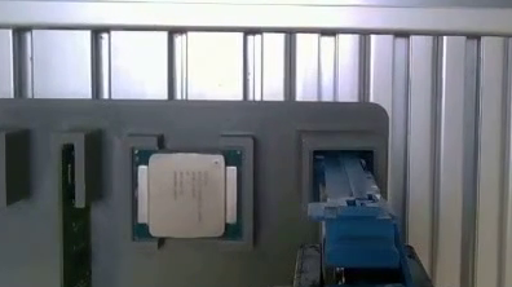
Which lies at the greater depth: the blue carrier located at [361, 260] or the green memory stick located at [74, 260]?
the green memory stick

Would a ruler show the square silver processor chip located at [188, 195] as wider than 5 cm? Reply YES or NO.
NO

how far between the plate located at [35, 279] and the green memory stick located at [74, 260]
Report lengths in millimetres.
31 mm

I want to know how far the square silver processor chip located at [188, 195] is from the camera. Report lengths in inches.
9.7 in

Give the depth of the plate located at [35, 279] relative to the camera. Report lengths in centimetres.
25.6 cm

